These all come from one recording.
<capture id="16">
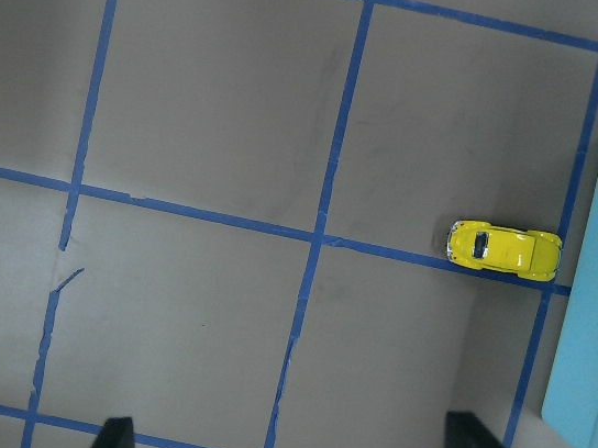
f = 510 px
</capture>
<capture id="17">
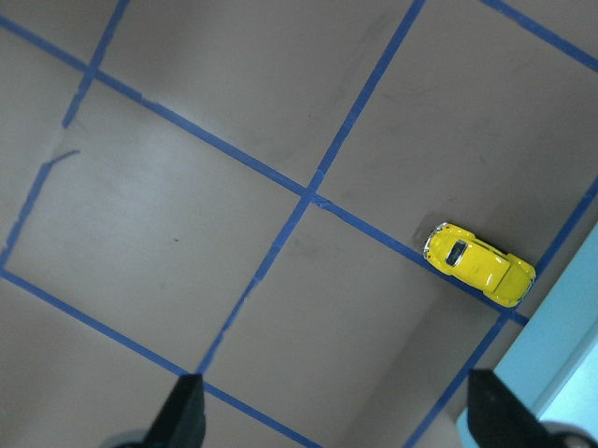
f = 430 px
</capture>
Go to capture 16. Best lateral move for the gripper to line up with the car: right.
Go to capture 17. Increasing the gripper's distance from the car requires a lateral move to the left.
